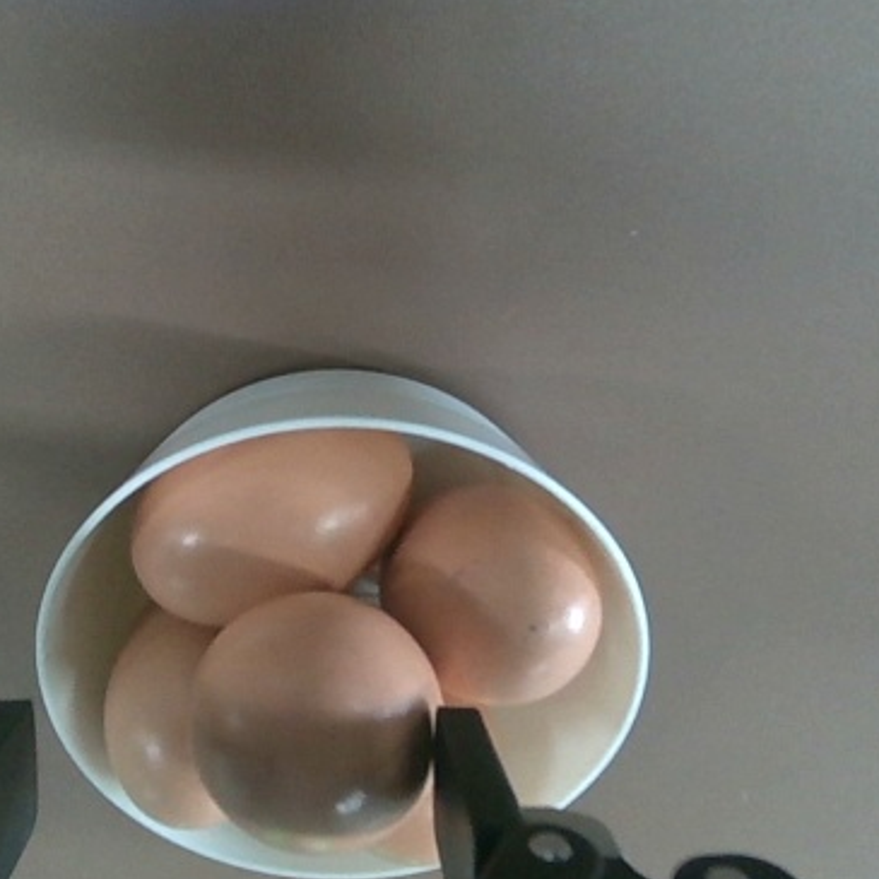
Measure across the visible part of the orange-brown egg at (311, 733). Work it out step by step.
Actual span ≈ 4.0 cm
Endpoints: (297, 849), (329, 593)
Apparent span = sqrt((329 - 297)^2 + (849 - 593)^2) = 258 px
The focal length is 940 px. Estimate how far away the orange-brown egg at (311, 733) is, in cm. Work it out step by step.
Depth = focal length * actual span / apparent span = 940 * 4.0 / 258 = 14.6 cm
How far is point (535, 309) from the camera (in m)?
0.193
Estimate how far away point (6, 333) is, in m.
0.196
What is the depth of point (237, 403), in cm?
18.6
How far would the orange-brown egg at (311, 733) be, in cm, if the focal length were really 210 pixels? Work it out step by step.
Depth = focal length * actual span / apparent span = 210 * 4.0 / 258 = 3.3 cm
